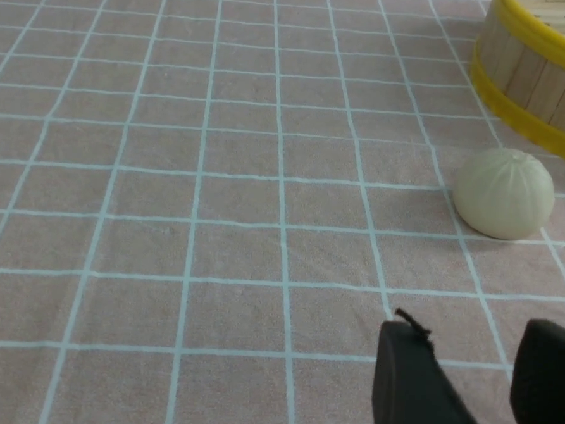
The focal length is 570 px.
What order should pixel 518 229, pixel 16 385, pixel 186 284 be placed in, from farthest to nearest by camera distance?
pixel 518 229, pixel 186 284, pixel 16 385

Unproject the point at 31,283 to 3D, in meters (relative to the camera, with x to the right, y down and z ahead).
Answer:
(-0.116, 0.033, 0.258)

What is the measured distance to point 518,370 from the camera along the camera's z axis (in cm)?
12.0

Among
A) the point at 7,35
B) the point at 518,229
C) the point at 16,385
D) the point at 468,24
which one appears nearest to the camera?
the point at 16,385

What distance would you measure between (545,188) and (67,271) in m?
0.240

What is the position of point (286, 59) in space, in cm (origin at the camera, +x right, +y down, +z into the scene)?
(0.3, -11.6, 43.8)

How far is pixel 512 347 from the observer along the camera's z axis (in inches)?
10.37

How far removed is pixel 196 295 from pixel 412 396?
0.189 m

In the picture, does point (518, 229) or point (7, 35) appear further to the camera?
point (7, 35)

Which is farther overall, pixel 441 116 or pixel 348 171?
pixel 441 116

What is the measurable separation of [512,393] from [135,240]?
20.5cm

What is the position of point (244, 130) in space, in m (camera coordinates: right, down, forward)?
(-0.024, -0.052, 0.365)

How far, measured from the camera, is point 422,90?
42.3cm

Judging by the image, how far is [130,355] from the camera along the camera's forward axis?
0.777 ft

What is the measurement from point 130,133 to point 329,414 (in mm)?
211

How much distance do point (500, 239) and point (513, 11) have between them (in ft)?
0.548

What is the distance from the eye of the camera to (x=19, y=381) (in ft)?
0.729

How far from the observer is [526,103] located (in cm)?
38.9

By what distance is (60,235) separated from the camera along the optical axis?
281 millimetres

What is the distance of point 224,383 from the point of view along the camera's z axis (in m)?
0.233

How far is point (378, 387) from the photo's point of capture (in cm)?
11.3

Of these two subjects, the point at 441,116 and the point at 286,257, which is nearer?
the point at 286,257

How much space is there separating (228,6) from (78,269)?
1.024 feet
